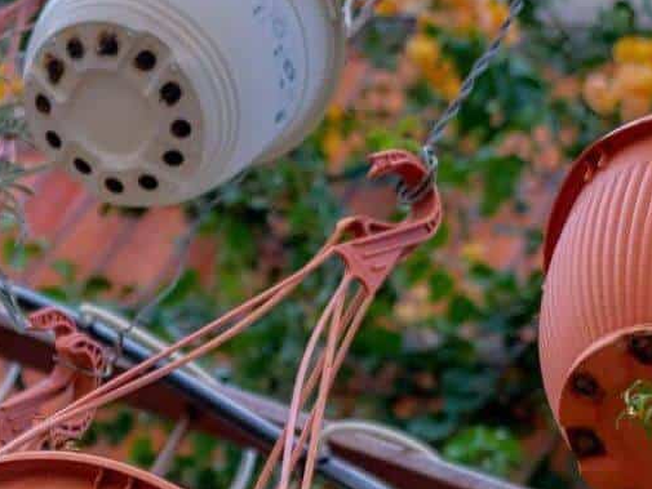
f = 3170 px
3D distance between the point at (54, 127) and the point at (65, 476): 0.5 m.
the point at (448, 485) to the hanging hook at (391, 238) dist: 0.7 m.
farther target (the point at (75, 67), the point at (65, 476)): The point at (75, 67).
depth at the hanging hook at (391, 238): 1.8 m.
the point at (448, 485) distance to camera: 2.5 m.
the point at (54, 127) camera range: 2.1 m.
